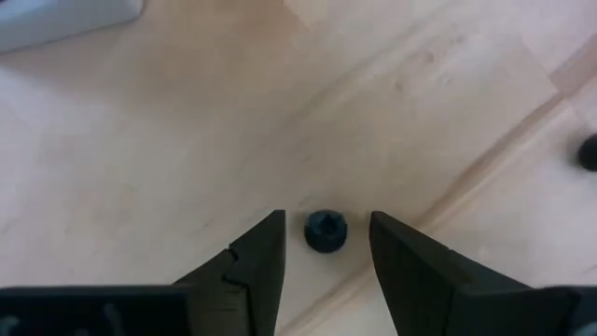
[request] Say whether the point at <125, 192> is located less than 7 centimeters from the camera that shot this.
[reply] no
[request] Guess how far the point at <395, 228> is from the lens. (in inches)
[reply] 3.5 inches
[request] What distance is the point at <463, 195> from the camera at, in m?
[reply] 0.125 meters
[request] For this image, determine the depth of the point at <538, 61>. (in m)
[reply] 0.105 meters
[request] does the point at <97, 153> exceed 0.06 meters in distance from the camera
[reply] yes
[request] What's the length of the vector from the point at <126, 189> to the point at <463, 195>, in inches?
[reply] 5.9 inches
